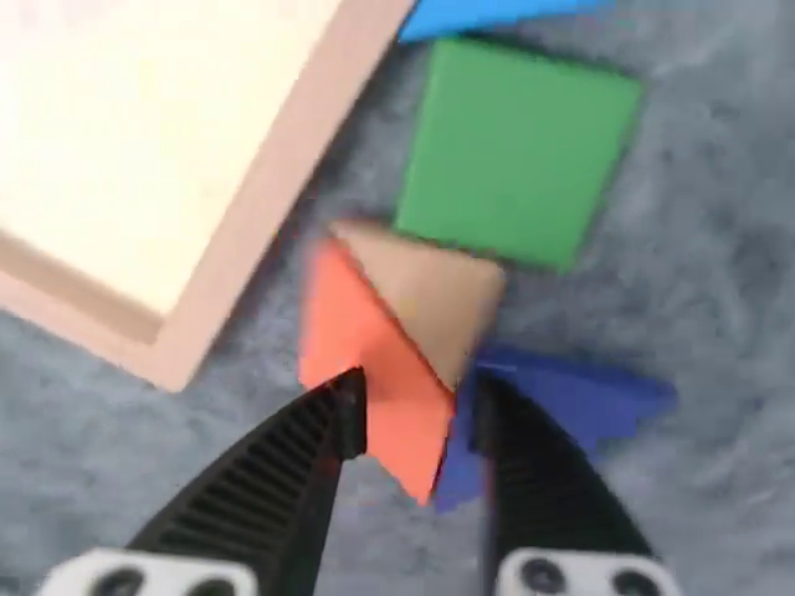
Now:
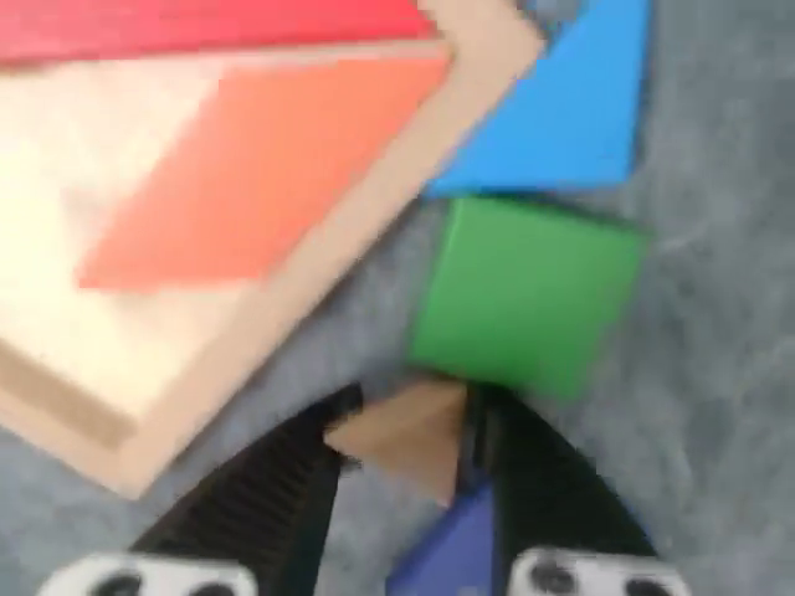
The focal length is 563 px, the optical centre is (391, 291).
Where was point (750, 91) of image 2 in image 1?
out of view
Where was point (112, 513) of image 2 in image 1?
[163, 409]
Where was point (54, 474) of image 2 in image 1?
[101, 373]
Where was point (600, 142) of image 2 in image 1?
out of view
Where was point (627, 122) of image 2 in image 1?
out of view
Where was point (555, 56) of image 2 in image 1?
out of view
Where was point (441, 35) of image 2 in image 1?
out of view
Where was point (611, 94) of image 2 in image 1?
out of view
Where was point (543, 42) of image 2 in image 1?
out of view
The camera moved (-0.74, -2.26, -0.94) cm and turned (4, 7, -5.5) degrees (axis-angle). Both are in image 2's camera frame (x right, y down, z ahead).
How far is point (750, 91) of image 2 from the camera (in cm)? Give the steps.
Same point in image 1: out of view, so can't triangulate
Estimated depth ≈ 9.7 cm
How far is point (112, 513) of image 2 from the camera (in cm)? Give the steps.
Same point in image 1: (163, 409)
Lens distortion: small
With the camera's turn undone = (163, 409) rotated by (-4, -7, 5.5) degrees = (60, 432)
Parallax in y = 432 - 513 = -81 px
Pixels from centre = 432 - 291 = 141 px
Depth = (focal length · move down - pixels from centre · move ahead) / parallax = (563 · (-2.26) - 141 · (-0.94)) / (-81) = (-1272.38 - (-132.54)) / (-81) = -1139.84 / (-81) = 14.1 cm
